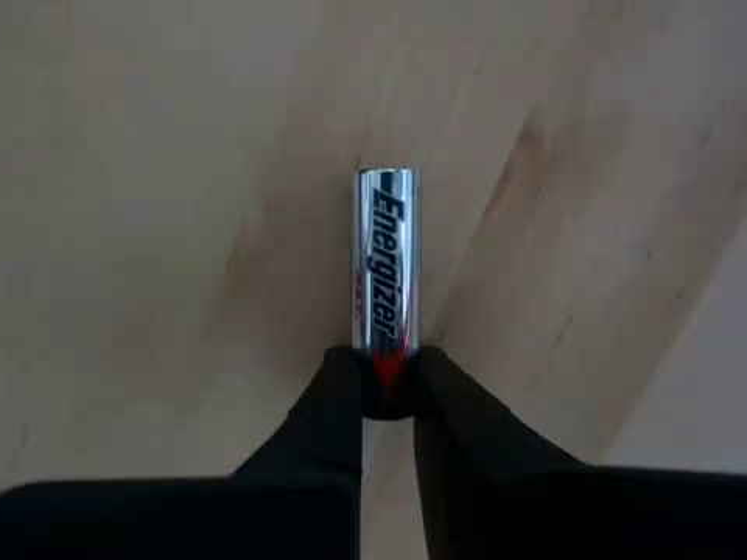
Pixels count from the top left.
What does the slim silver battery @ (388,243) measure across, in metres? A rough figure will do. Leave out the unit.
0.01
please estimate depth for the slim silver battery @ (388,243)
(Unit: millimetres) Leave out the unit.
87
